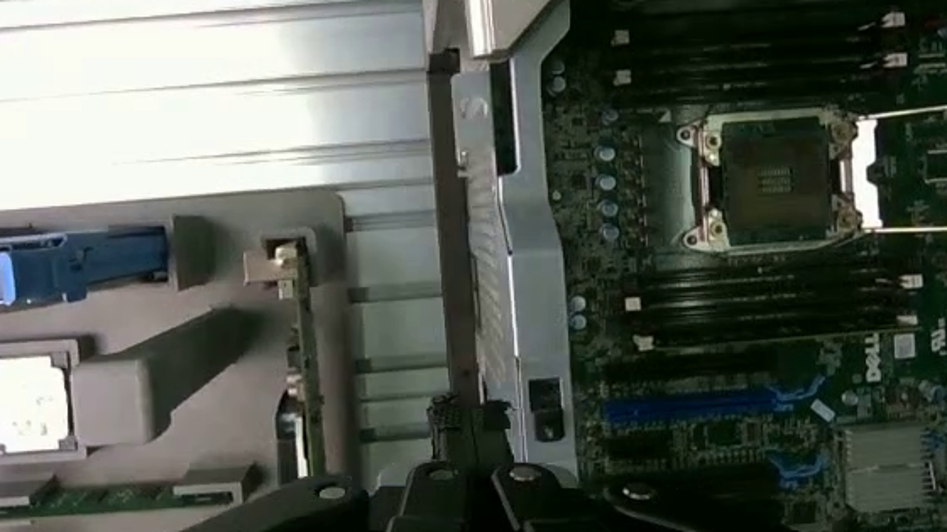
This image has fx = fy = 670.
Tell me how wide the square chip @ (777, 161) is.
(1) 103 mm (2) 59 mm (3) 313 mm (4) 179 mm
(2) 59 mm
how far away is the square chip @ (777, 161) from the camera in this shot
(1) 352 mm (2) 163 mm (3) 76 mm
(1) 352 mm
